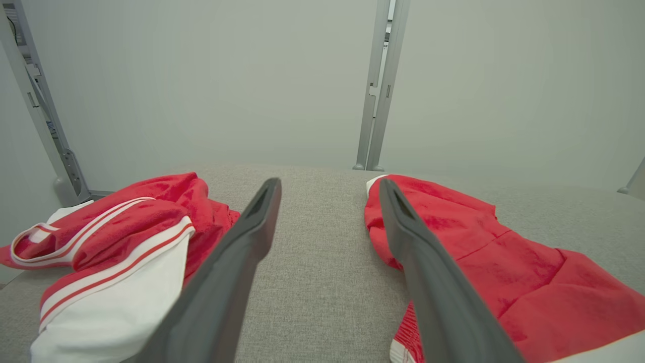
How far away does point (453, 71) sit from the point where this was shot (millimeters)? No need to be exact.
697
What is the Euclidean distance between point (127, 325) and point (436, 91) (millimeters)? No need to be exact.
812
Need depth of point (573, 316) from the camera. (Unit: millimeters) No need to be exact.
206
Depth check: which is nearer the camera, point (95, 36) or point (109, 131)?
point (95, 36)
I need to know which of point (91, 157) and point (436, 91) is farther from the camera.
point (91, 157)
How far away does point (127, 325) sit from the point where this was shot (millimeters)? No need to be exact.
169
I'm wondering how far point (109, 131) is from point (91, 157). (Unit: millimeters) No need to be exact.
138
